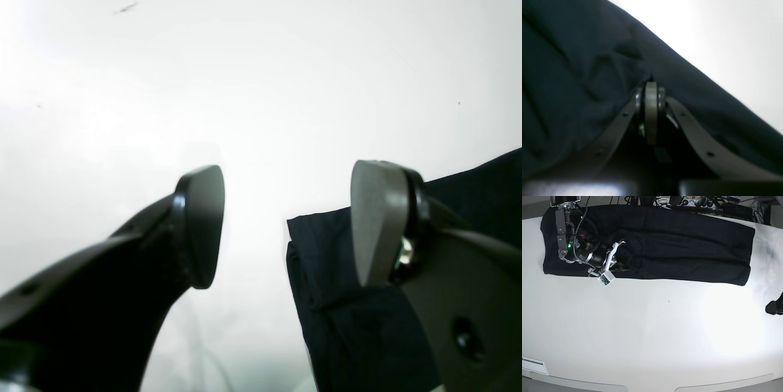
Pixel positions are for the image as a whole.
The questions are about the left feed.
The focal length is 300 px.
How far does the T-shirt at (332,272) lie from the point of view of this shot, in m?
0.278 metres.
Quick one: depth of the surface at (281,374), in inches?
10.4 inches.
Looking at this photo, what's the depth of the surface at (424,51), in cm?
33.1 centimetres.
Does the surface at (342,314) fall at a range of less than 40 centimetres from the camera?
Yes.
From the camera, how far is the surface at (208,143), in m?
0.262 metres.
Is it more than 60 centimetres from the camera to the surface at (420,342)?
No.
